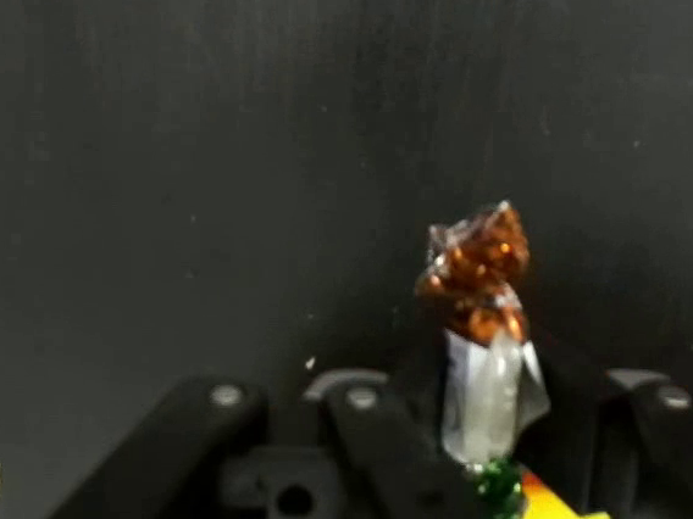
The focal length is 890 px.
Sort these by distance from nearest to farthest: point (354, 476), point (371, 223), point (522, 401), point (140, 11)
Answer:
point (354, 476) → point (522, 401) → point (140, 11) → point (371, 223)

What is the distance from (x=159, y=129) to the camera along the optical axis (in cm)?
21.5

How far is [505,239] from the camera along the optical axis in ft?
0.528

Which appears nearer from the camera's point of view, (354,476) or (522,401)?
(354,476)

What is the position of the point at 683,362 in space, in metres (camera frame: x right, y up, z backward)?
(0.089, -0.027, -0.242)

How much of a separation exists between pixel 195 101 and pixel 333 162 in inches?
1.43

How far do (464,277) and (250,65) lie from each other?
0.081m

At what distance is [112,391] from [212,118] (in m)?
0.084

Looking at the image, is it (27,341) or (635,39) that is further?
(27,341)

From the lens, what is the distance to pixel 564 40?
0.208 metres

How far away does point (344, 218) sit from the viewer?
8.86 inches

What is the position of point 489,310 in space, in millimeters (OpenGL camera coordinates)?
(25, -9, -158)

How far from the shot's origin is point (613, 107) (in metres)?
0.214

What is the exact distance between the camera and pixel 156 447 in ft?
0.366

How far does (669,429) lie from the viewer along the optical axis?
11.7cm

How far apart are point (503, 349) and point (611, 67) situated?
3.64 inches

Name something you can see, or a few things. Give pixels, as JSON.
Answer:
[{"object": "wrapped candy", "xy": [488, 394]}]

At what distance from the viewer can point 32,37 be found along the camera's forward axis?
0.206 m
